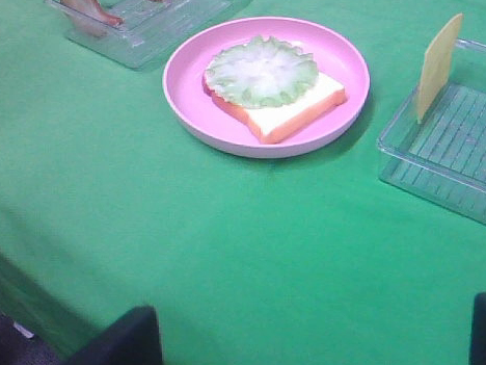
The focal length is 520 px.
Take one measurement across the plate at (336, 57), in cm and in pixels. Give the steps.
Physical size ≈ 20.1 cm
Opposite edges: (163, 87), (369, 87)
Size in pixels = 369 - 163 = 206 px
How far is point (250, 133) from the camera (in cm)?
49.9
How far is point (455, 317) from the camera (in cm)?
38.5
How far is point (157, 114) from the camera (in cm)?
51.9
